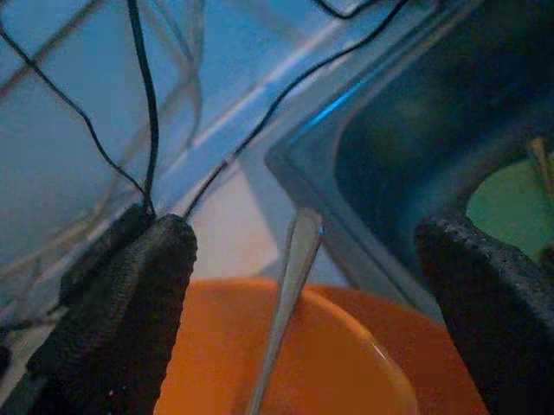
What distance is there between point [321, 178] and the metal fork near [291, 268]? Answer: Roughly 18.3 centimetres in a straight line.
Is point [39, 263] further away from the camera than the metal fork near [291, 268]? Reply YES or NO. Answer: YES.
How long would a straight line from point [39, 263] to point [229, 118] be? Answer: Estimated: 29.2 centimetres.
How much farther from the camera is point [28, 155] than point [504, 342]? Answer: 28.4 centimetres, approximately.
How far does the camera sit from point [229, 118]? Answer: Looks like 41.4 centimetres.
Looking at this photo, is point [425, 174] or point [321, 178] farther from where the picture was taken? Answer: I think point [425, 174].
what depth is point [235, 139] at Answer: I'd say 41.8 centimetres.
